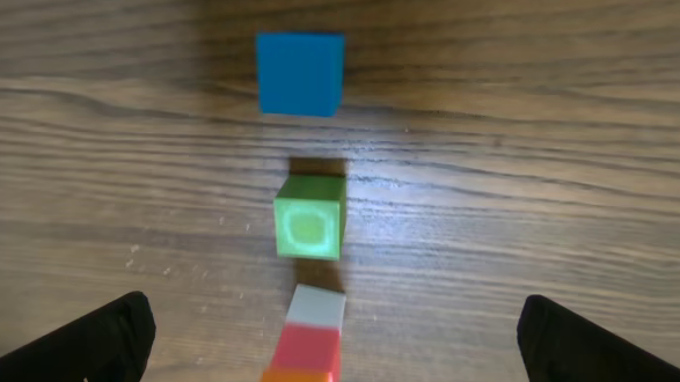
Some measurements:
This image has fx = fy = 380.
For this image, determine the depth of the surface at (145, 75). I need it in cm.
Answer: 16.3
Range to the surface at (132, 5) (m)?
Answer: 0.153
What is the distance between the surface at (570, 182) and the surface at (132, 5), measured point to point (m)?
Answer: 0.194
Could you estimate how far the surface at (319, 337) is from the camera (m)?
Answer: 0.163
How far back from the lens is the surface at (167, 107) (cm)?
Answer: 16.6
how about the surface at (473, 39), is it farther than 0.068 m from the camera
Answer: yes
